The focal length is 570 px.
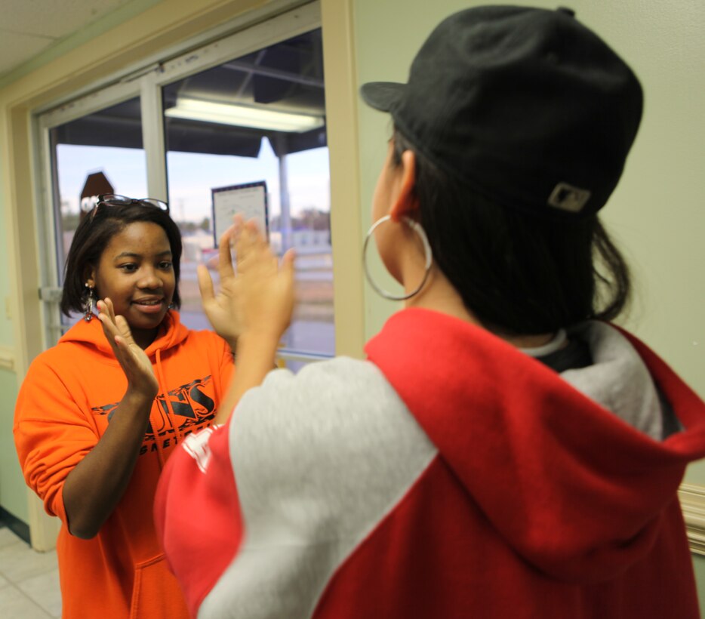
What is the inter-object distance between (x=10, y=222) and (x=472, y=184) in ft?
11.0

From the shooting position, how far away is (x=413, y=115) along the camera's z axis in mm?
533

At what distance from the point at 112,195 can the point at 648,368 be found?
1.28 meters

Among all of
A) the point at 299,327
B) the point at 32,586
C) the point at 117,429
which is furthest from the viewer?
the point at 32,586

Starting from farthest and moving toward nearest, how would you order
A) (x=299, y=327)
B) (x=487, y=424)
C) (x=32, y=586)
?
(x=32, y=586) > (x=299, y=327) > (x=487, y=424)

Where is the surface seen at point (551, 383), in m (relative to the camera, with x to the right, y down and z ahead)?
(0.16, 0.06, 0.47)

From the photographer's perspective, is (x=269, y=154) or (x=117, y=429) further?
(x=269, y=154)

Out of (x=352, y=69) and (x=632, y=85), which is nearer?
(x=632, y=85)

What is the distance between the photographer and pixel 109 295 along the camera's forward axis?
135 centimetres

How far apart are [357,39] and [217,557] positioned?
143 cm

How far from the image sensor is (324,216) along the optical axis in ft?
6.28

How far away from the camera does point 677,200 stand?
1.10 metres

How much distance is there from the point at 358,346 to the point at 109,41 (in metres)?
1.78

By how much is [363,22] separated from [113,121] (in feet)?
6.00

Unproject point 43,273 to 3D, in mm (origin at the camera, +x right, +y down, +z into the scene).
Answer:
(-1741, -202, 3234)

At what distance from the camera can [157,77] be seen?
244cm

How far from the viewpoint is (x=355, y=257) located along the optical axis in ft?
5.32

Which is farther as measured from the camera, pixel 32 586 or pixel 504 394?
pixel 32 586

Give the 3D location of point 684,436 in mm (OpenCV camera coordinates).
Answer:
(300, 115, 519)

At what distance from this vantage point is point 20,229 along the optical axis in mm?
3164

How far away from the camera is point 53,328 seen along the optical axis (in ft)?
10.6

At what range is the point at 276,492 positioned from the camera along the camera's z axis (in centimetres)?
50

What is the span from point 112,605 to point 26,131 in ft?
9.63
